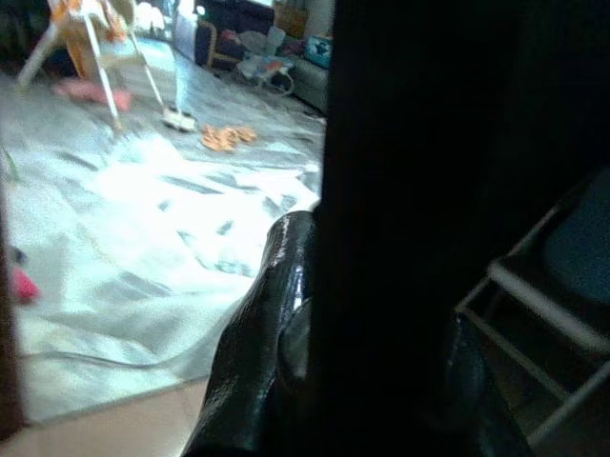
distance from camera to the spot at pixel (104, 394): 88.6 centimeters
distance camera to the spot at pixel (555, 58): 5.1 centimeters
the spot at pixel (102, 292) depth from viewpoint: 111.7 centimeters
